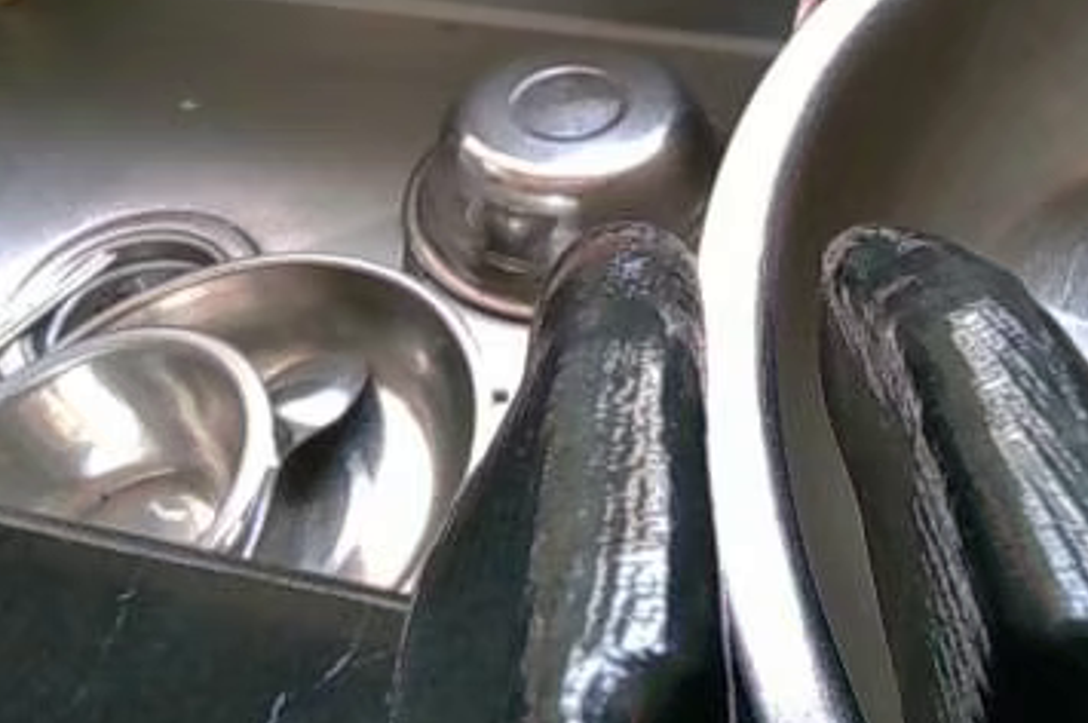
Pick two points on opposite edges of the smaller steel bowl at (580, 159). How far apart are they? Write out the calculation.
Actual size ≈ 13.1 cm
Edge pixels: (404, 246), (693, 104)
Size in the image = sqrt((693 - 404)^2 + (246 - 104)^2) = 322 px
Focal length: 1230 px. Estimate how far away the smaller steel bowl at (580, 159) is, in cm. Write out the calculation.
Depth = focal length * actual size / size in the image = 1230 * 13.1 / 322 = 50.0 cm
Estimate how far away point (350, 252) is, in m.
0.503
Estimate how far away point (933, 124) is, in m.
0.149
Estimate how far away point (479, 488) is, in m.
0.070
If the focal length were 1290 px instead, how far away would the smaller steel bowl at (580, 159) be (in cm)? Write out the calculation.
Depth = focal length * actual size / size in the image = 1290 * 13.1 / 322 = 52.5 cm
